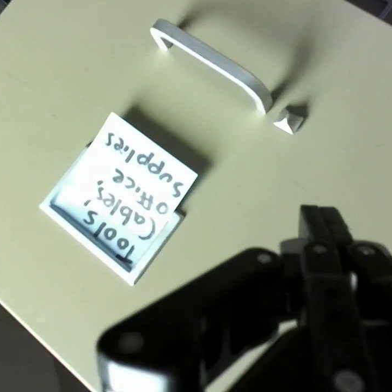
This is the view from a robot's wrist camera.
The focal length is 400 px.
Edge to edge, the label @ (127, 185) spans 3 inches.
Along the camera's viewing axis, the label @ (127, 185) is 10 inches out.
